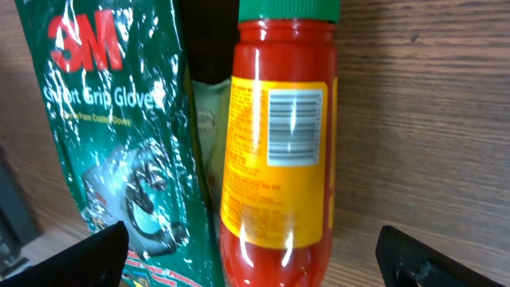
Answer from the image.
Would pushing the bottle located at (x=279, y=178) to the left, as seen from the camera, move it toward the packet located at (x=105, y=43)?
yes
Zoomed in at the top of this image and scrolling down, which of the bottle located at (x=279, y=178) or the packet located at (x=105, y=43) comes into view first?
the packet
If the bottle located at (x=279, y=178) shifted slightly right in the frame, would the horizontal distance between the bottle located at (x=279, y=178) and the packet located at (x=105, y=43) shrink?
no
